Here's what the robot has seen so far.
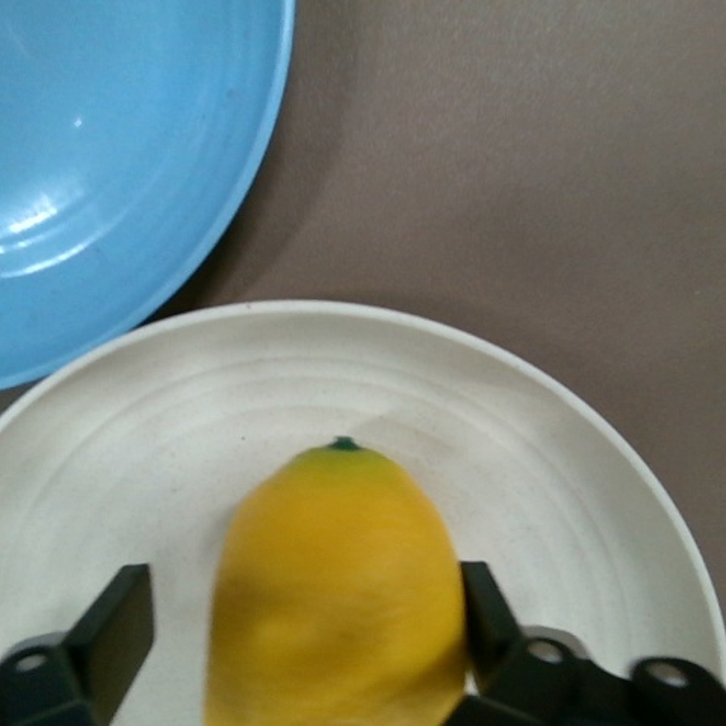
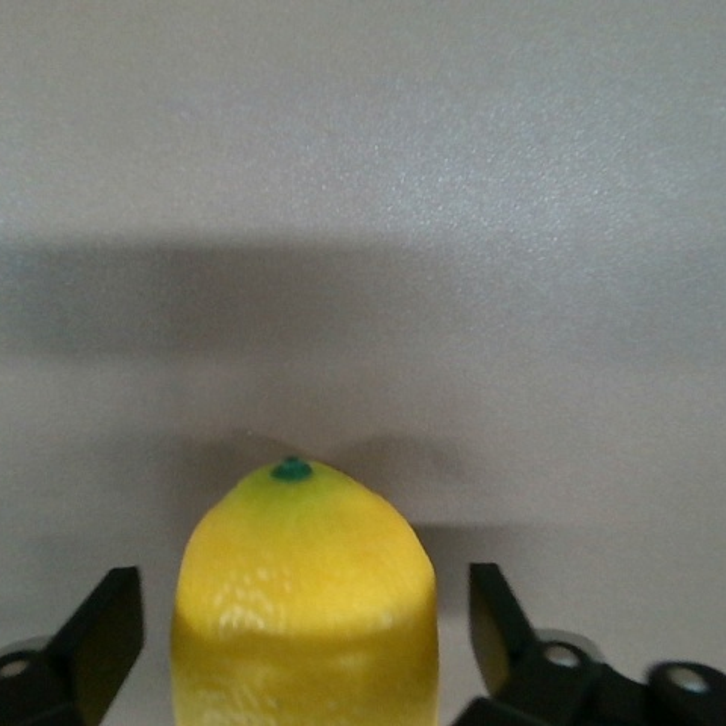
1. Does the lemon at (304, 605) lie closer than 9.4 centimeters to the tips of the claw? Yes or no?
yes
